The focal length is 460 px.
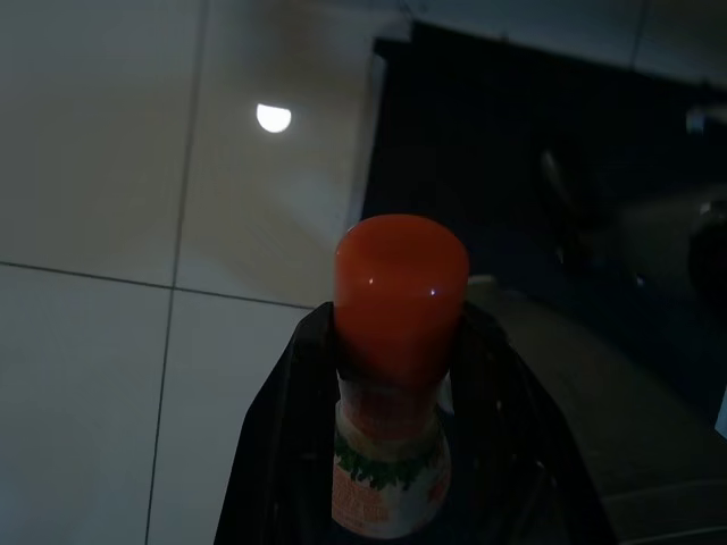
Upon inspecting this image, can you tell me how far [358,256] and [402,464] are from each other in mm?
52

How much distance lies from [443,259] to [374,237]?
14 millimetres

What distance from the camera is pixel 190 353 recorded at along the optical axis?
65.8cm

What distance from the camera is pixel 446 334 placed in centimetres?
8.9

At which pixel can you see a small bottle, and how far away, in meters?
[392,476], 0.105 meters

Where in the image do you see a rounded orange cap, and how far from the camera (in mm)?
[401, 291], 82 mm

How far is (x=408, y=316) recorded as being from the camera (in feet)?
0.27

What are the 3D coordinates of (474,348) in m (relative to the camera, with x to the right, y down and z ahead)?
(0.020, 0.014, 0.087)

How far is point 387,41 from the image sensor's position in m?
0.59

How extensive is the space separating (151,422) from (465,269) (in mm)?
715

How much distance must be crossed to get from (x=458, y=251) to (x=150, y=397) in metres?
0.70

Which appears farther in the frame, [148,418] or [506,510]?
[148,418]

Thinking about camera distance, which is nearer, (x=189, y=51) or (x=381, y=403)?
(x=381, y=403)

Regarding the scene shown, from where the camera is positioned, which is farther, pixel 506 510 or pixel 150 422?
pixel 150 422

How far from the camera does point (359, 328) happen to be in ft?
0.28

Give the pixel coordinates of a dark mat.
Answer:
(535,126)

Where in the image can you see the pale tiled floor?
(102, 172)

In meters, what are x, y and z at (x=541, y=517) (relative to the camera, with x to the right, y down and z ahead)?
(0.025, 0.035, 0.066)

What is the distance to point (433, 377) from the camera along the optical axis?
95 mm

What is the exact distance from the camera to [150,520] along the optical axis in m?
0.70

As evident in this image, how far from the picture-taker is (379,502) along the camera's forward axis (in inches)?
4.22
